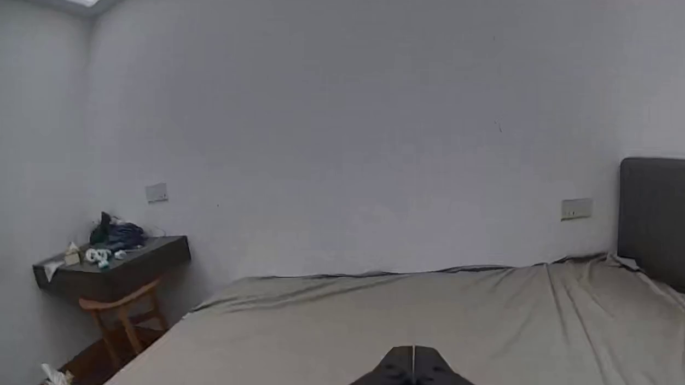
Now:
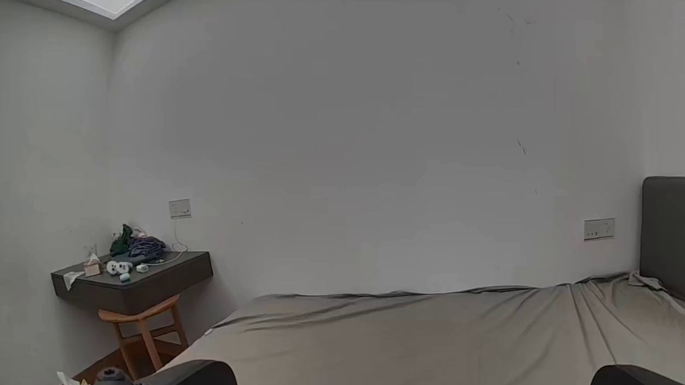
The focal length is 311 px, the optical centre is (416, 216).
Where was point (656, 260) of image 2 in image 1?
[634, 240]
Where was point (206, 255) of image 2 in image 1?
[184, 239]
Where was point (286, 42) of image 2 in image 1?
[262, 23]
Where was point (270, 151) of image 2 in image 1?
[246, 132]
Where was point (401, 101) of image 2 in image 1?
[377, 80]
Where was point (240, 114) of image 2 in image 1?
[216, 96]
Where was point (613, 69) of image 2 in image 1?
[593, 50]
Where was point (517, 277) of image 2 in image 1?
[494, 256]
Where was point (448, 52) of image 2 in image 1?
[425, 31]
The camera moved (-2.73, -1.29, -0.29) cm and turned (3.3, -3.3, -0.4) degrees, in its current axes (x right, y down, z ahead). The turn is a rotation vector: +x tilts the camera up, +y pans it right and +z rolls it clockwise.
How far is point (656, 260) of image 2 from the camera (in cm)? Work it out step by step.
Same point in image 1: (634, 240)
Lens distortion: too large to triangulate
Depth by eye ≈ 116.9 cm
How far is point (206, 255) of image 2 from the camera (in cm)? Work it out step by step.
Same point in image 1: (184, 239)
Lens distortion: too large to triangulate
Depth by eye ≈ 142.6 cm
